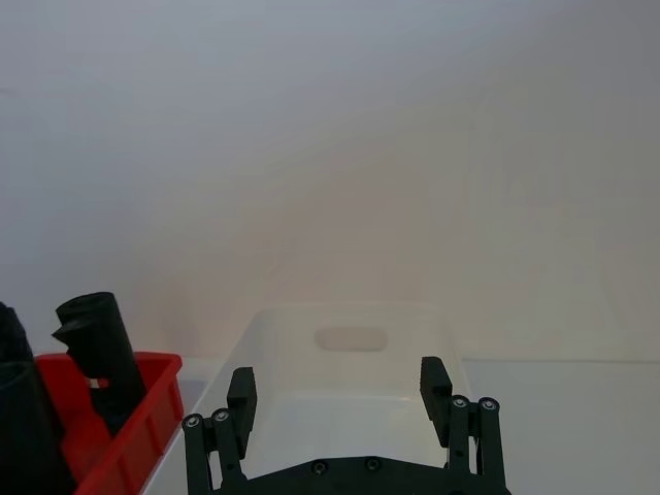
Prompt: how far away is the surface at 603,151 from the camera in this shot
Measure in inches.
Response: I'd say 15.2in.

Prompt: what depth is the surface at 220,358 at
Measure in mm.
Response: It's roughly 555mm from the lens.

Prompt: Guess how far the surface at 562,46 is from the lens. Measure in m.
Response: 0.358m, roughly.

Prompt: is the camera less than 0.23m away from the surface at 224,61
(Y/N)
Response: N

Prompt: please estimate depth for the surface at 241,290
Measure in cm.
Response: Estimated at 51.2cm.

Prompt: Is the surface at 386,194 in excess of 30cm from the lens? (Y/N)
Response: Y

